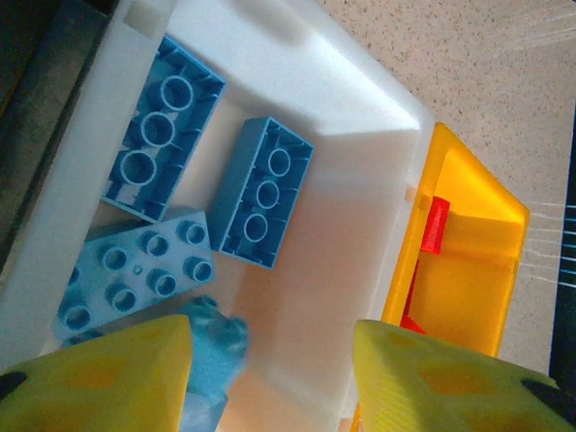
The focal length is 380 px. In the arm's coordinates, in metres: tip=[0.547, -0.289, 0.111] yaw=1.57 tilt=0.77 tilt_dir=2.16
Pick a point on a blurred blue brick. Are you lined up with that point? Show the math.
Blurred blue brick: pixel (210, 349)
Spot straight below the gripper: (163, 277)
Error right in the picture ≈ 0.013 m
Error up in the picture ≈ -0.028 m
Picture right, in the arm's axes = (cos(yaw), sin(yaw)) = (cos(1.57), sin(1.57)) = (0.001, 1.000)
Picture up, in the arm's axes = (-sin(yaw), cos(yaw)) = (-1.000, 0.001)
Move = error right × picture right + error up × picture up = 0.013 × (0.001, 1.000) + (-0.028) × (-1.000, 0.001) = (0.028, 0.013) m
New position = tip + move = (0.547, -0.289) + (0.028, 0.013) = (0.575, -0.276) m
Distance to move = √(0.028² + 0.013²) = 0.031 m
Lined up (within 0.02 m)? 0.031 ≥ 0.02, so no
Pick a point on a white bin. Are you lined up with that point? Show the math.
White bin: pixel (275, 45)
Spot straight below the gripper: (163, 277)
Error right in the picture ≈ 0.022 m
Error up in the picture ≈ 0.082 m
Picture right, in the arm's axes = (cos(yaw), sin(yaw)) = (cos(1.57), sin(1.57)) = (0.001, 1.000)
Picture up, in the arm's axes = (-sin(yaw), cos(yaw)) = (-1.000, 0.001)
Move = error right × picture right + error up × picture up = 0.022 × (0.001, 1.000) + 0.082 × (-1.000, 0.001) = (-0.082, 0.022) m
New position = tip + move = (0.547, -0.289) + (-0.082, 0.022) = (0.465, -0.267) m
Distance to move = √((-0.082)² + 0.022²) = 0.085 m
Lined up (within 0.02 m)? 0.085 ≥ 0.02, so no
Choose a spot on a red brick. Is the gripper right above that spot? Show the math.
Red brick: pixel (436, 224)
Spot straight below the gripper: (163, 277)
Error right in the picture ≈ 0.154 m
Error up in the picture ≈ 0.011 m
Picture right, in the arm's axes = (cos(yaw), sin(yaw)) = (cos(1.57), sin(1.57)) = (0.001, 1.000)
Picture up, in the arm's axes = (-sin(yaw), cos(yaw)) = (-1.000, 0.001)
Move = error right × picture right + error up × picture up = 0.154 × (0.001, 1.000) + 0.011 × (-1.000, 0.001) = (-0.011, 0.154) m
New position = tip + move = (0.547, -0.289) + (-0.011, 0.154) = (0.536, -0.135) m
Distance to move = √((-0.011)² + 0.154²) = 0.154 m
Lined up (within 0.02 m)? 0.154 ≥ 0.02, so no
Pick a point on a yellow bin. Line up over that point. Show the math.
Yellow bin: pixel (460, 258)
Spot straight below the gripper: (163, 277)
Error right in the picture ≈ 0.183 m
Error up in the picture ≈ -0.013 m, after correcting for the viewing angle (in raw pixels, the point is above the landing spot)
Picture right, in the arm's axes = (cos(yaw), sin(yaw)) = (cos(1.57), sin(1.57)) = (0.001, 1.000)
Picture up, in the arm's axes = (-sin(yaw), cos(yaw)) = (-1.000, 0.001)
Move = error right × picture right + error up × picture up = 0.183 × (0.001, 1.000) + (-0.013) × (-1.000, 0.001) = (0.013, 0.183) m
New position = tip + move = (0.547, -0.289) + (0.013, 0.183) = (0.560, -0.106) m
Distance to move = √(0.013² + 0.183²) = 0.183 m
Lined up before moving (within 0.02 m)? 0.183 ≥ 0.02, so no
